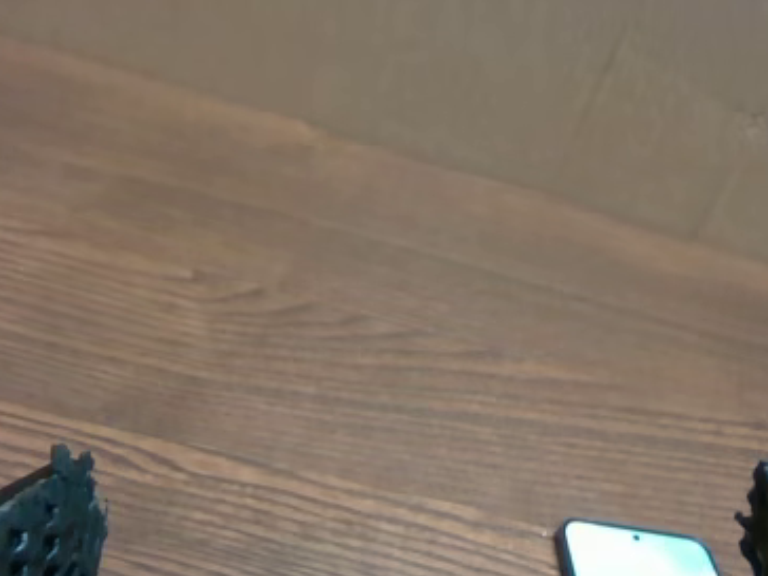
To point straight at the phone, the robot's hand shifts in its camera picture down.
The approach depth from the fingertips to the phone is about 14 centimetres.
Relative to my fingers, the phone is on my right.
